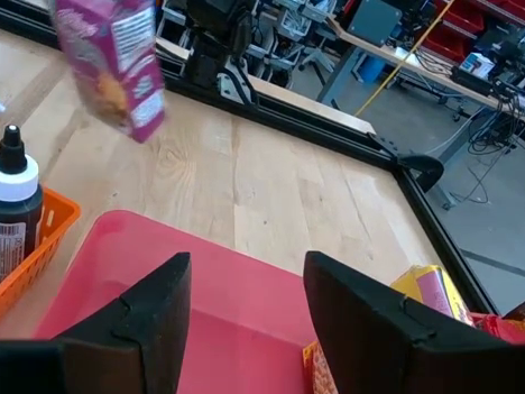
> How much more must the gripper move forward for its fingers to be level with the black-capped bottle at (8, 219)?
9 centimetres
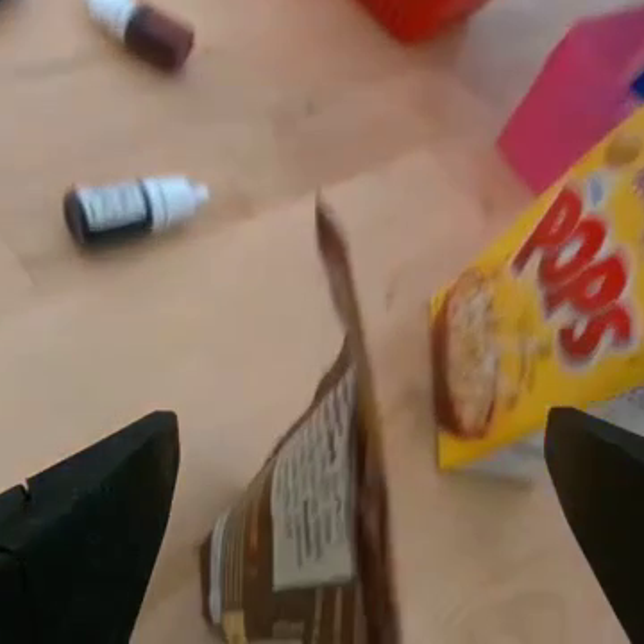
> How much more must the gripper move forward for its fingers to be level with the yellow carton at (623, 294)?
4 centimetres
